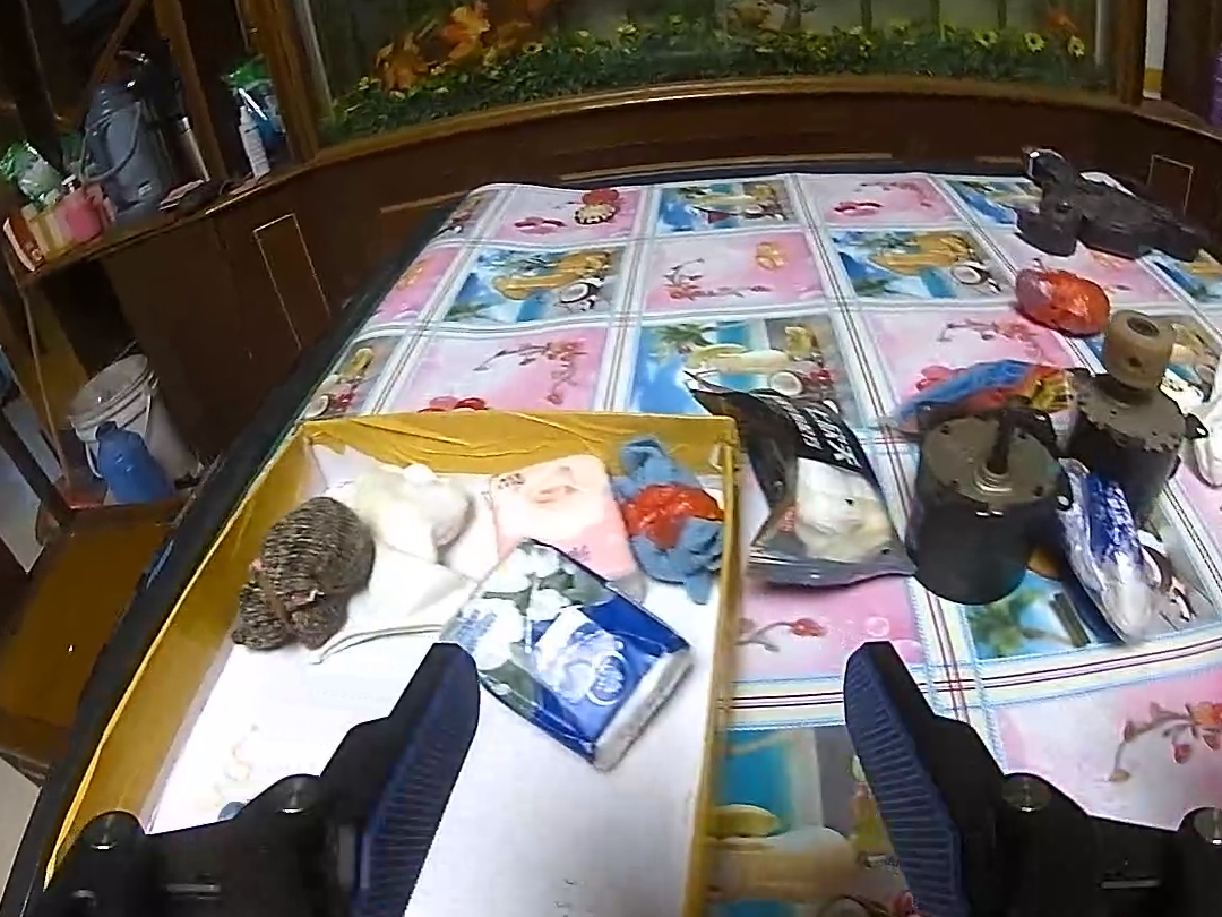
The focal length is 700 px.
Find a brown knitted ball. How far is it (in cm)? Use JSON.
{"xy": [306, 570], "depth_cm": 25.1}
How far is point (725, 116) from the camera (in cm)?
119.2
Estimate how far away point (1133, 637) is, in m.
0.218
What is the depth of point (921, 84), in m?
1.129
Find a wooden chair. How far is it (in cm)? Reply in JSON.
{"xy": [74, 615], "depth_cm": 64.5}
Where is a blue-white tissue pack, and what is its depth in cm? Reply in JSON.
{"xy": [583, 649], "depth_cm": 22.3}
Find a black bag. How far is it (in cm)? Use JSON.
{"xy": [820, 490], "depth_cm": 25.9}
